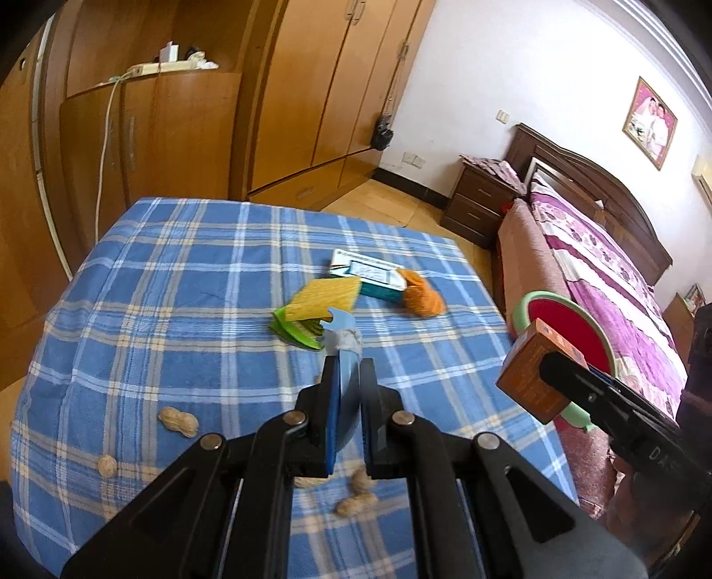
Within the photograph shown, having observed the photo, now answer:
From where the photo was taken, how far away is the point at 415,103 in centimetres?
169.5

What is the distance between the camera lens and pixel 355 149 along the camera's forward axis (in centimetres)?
146.7

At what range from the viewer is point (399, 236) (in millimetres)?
434

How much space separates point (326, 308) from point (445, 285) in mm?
213

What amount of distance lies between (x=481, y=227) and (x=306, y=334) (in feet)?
6.11

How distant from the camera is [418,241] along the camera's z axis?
442 millimetres

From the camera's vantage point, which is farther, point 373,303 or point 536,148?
point 536,148

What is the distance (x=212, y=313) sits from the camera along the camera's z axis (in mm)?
233

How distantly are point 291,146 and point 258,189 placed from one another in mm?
204

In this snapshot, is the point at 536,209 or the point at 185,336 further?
the point at 536,209

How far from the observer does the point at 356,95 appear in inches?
42.42

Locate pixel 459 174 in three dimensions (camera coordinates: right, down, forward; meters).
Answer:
(0.775, -0.876, 1.750)

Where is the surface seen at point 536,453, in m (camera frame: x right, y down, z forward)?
(0.195, 0.168, 0.204)

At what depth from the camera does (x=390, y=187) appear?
2.16 m

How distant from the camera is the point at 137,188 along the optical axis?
1.740ft

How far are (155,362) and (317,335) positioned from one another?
0.492 feet

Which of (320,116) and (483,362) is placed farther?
(320,116)

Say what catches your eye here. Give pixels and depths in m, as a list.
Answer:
- yellow ridged sponge (325, 296): 0.238 m
- thin pale-blue plastic scrap (343, 352): 0.121 m
